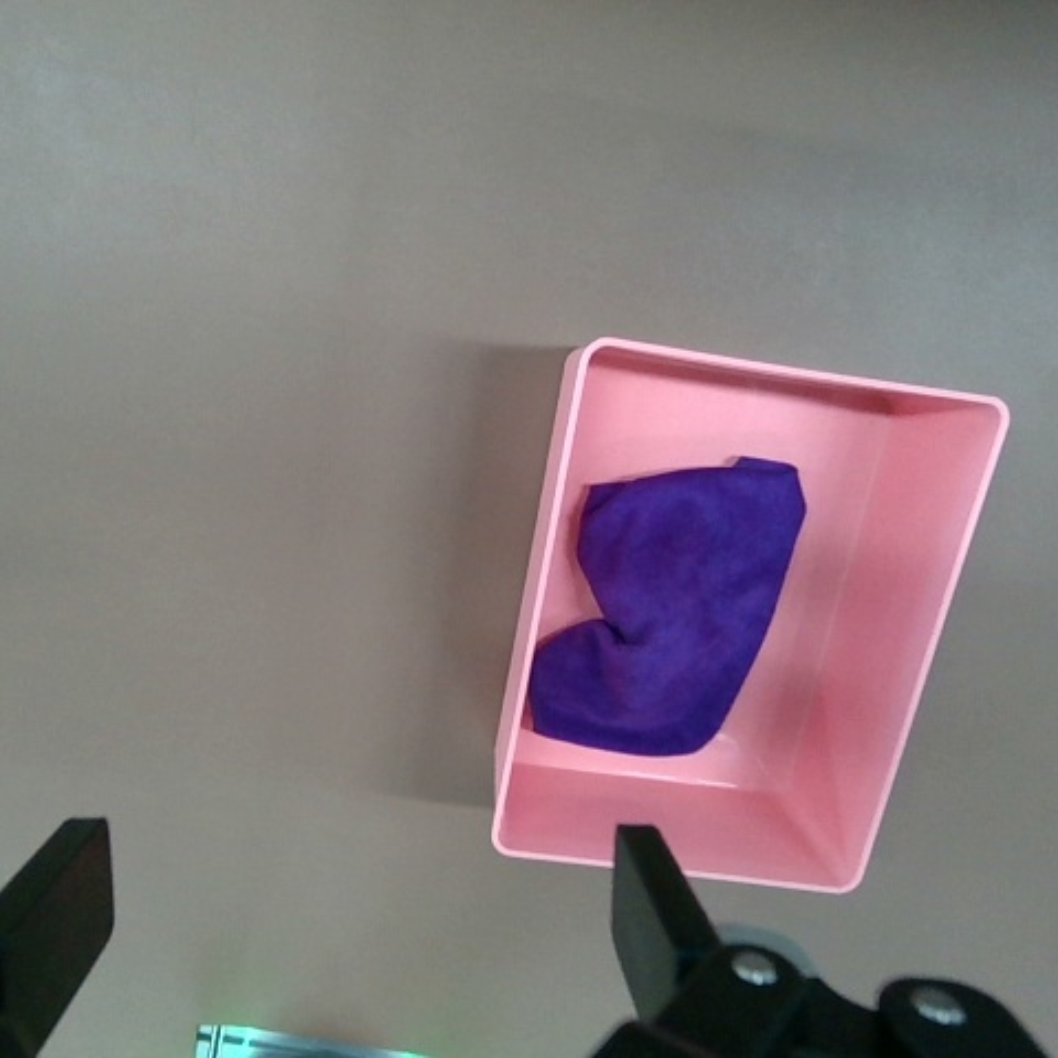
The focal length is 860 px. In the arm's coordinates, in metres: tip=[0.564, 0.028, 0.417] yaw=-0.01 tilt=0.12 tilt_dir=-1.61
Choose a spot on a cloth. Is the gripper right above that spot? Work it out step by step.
Cloth: at (684, 549)
Going straight down, the gripper lands at: (407, 476)
Error right in the picture ~ 0.179 m
Error up in the picture ~ -0.046 m
Picture right, in the arm's axes = (cos(yaw), sin(yaw)) = (cos(-0.01), sin(-0.01)) = (1.000, -0.010)
Picture up, in the arm's axes = (-sin(yaw), cos(yaw)) = (0.010, 1.000)
Move = error right * picture right + error up * picture up = 0.179 * (1.000, -0.010) + (-0.046) * (0.010, 1.000) = (0.179, -0.048) m
Goal = tip + move = (0.564, 0.028) + (0.179, -0.048) = (0.743, -0.020) m
Distance to move = sqrt(0.179**2 + (-0.048)**2) = 0.185 m
Lined up (within 0.02 m)? 0.185 >= 0.02, so no
